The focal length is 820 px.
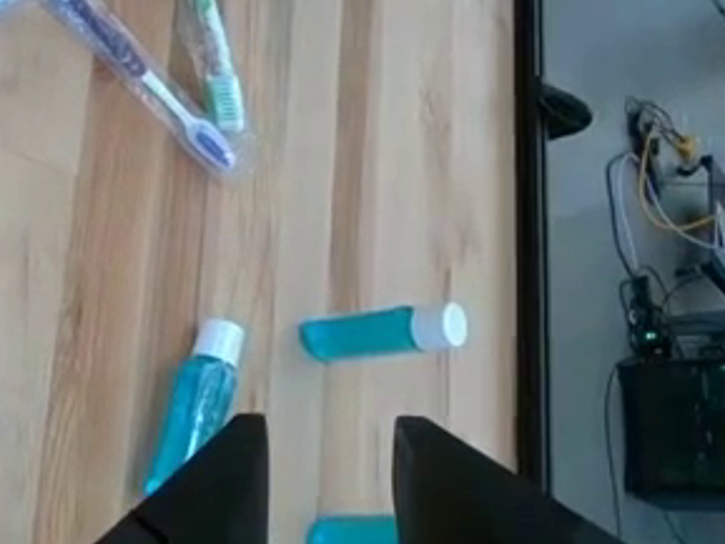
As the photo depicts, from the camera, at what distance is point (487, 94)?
2.239 ft

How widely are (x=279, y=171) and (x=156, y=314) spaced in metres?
0.126

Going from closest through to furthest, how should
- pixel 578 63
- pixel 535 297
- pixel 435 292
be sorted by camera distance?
pixel 435 292 → pixel 535 297 → pixel 578 63

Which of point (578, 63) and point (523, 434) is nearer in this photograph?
point (523, 434)

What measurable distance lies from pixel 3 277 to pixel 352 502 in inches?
9.78

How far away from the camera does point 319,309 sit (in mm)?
478

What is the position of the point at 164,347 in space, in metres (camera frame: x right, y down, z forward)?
(-0.096, 0.036, 0.382)

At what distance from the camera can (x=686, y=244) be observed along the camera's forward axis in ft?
12.909

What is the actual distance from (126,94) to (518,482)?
34.6 cm

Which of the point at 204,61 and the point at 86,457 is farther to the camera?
the point at 204,61

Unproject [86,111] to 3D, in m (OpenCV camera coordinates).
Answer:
(-0.128, -0.074, 0.366)

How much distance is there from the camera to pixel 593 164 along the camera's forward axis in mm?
3285

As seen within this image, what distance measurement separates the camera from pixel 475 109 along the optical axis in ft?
2.178

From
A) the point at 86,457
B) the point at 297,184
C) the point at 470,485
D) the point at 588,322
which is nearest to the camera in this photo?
the point at 470,485

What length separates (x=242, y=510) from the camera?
2.92 inches

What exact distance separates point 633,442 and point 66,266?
10.065ft

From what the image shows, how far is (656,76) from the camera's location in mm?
3990

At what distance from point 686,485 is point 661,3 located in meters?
2.362

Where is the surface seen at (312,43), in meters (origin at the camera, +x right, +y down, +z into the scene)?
(-0.033, -0.140, 0.509)

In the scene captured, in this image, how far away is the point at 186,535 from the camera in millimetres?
68

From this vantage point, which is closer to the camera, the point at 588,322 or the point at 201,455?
the point at 201,455

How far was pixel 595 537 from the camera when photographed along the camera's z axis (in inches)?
2.85

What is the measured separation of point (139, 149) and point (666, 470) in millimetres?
3010
